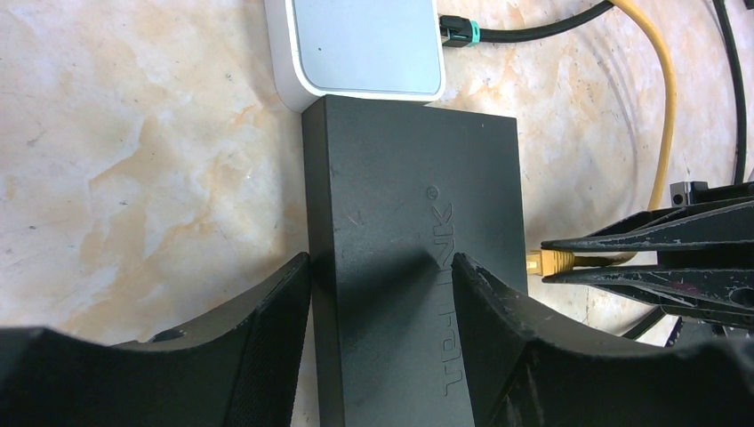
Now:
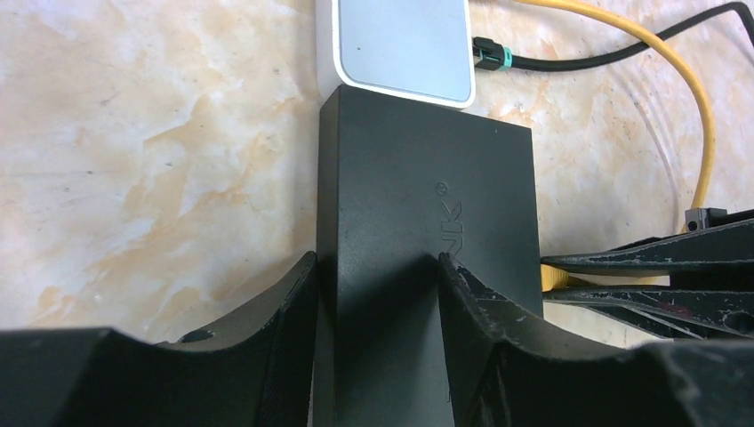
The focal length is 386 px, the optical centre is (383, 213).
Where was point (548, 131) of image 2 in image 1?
[516, 104]
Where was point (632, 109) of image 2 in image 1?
[595, 69]
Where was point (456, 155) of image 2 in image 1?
[431, 155]
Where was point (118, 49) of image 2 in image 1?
[34, 74]
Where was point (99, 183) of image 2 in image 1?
[46, 238]
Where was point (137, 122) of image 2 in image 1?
[77, 160]
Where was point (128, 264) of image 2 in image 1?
[98, 319]
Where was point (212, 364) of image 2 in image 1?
on the gripper
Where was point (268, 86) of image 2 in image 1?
[221, 96]
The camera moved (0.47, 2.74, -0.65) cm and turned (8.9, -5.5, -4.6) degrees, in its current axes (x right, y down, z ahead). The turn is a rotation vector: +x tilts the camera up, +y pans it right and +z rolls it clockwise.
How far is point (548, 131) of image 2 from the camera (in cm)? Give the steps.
Match in image 1: (516, 104)
Lens distortion: small
Without the rotation = (516, 104) rotated by (-8.9, 5.5, 4.6) degrees = (560, 176)
Parallax in y = 176 − 131 = 45 px
Pixels from centre = 176 − 213 = -37 px
Depth = (focal length × move down − pixels from centre × move ahead) ÷ parallax = (386 × 2.74 − (-37) × (-0.65)) ÷ 45 = (1057.64 − 24.05) ÷ 45 = 1033.59 ÷ 45 = 23.0 cm
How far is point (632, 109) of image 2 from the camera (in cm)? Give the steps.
Match in image 1: (595, 69)
Lens distortion: small
Without the rotation = (595, 69) rotated by (-8.9, 5.5, 4.6) degrees = (645, 146)
Parallax in y = 146 − 109 = 37 px
Pixels from centre = 146 − 213 = -67 px
Depth = (focal length × move down − pixels from centre × move ahead) ÷ parallax = (386 × 2.74 − (-67) × (-0.65)) ÷ 37 = (1057.64 − 43.55) ÷ 37 = 1014.09 ÷ 37 = 27.4 cm
